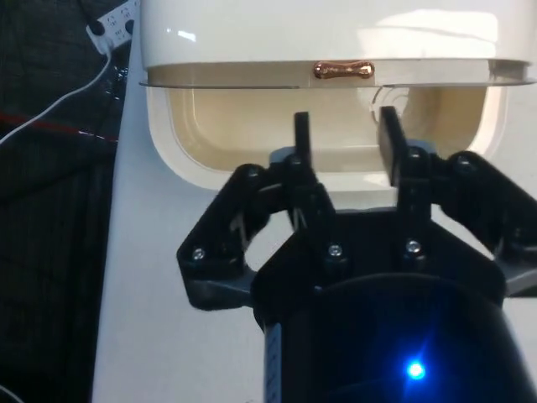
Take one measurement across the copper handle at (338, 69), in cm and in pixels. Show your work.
True span ≈ 4.3 cm
Endpoints: (313, 69), (373, 69)
Apparent span = 373 − 313 = 60 px
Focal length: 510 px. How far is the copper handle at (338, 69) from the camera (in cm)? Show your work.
Distance from the camera = focal length × true span ÷ apparent span = 510 × 4.3 ÷ 60 = 36.5 cm
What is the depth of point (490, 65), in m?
0.369
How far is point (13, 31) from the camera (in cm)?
141.7
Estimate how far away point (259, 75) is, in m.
0.368
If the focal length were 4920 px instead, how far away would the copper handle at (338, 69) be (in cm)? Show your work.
Distance from the camera = focal length × true span ÷ apparent span = 4920 × 4.3 ÷ 60 = 352.6 cm
